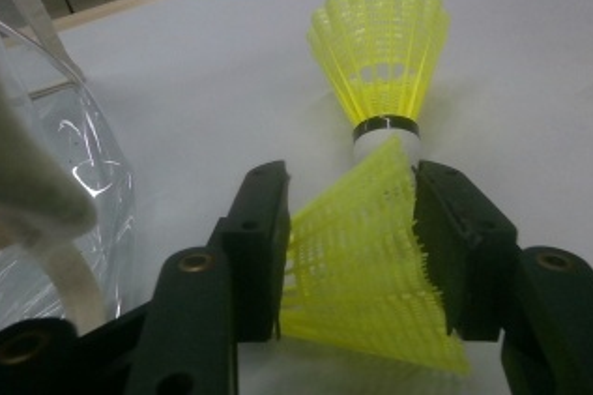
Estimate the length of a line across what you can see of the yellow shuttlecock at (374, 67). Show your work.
Actual span ≈ 5.3 cm
Edge pixels: (312, 53), (429, 80)
Span in the image = sqrt((429 - 312)^2 + (80 - 53)^2) = 120 px
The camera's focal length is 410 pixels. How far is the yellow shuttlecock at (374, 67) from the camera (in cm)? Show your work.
Depth = focal length * actual span / span in the image = 410 * 5.3 / 120 = 18.1 cm
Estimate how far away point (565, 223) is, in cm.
14.4
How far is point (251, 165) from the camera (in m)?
0.185
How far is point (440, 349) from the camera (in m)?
0.090
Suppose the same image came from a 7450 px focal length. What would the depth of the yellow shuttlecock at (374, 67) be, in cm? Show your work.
Depth = focal length * actual span / span in the image = 7450 * 5.3 / 120 = 329.0 cm
